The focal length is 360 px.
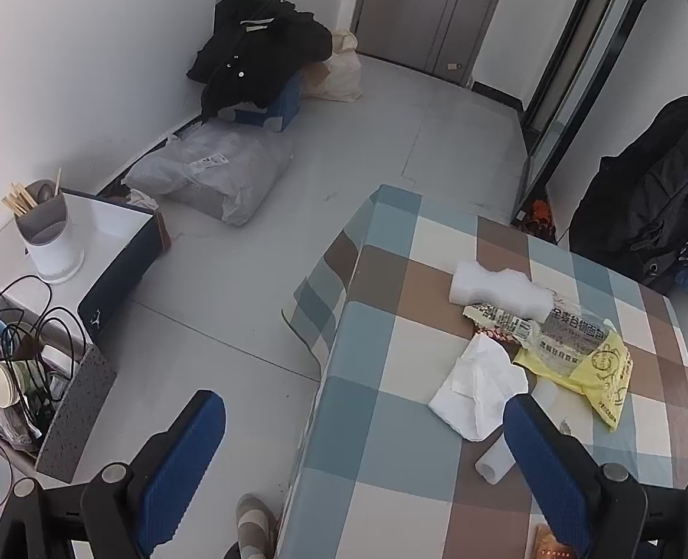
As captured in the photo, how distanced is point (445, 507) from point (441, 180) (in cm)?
119.3

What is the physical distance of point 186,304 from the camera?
0.736 meters

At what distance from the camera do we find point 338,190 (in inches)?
42.30

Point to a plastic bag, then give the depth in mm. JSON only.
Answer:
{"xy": [215, 175], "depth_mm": 826}

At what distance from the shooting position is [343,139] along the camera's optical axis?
129.1cm

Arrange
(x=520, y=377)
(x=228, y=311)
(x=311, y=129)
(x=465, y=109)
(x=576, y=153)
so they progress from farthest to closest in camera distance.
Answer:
(x=465, y=109) > (x=311, y=129) > (x=576, y=153) > (x=228, y=311) > (x=520, y=377)

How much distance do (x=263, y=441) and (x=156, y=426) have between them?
0.671 feet

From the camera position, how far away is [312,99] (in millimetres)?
1482

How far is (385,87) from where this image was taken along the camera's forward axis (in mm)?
1769

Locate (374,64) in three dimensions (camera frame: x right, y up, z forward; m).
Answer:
(0.181, 1.378, 2.030)

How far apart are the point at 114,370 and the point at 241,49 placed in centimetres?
87.8

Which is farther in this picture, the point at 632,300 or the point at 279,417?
the point at 279,417

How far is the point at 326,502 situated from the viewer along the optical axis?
181mm

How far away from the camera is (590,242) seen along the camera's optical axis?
0.546 m

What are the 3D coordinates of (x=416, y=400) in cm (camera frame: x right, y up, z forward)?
(4.9, -8.1, 23.3)

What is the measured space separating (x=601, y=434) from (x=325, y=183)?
995mm

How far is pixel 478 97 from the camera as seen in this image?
6.705 feet
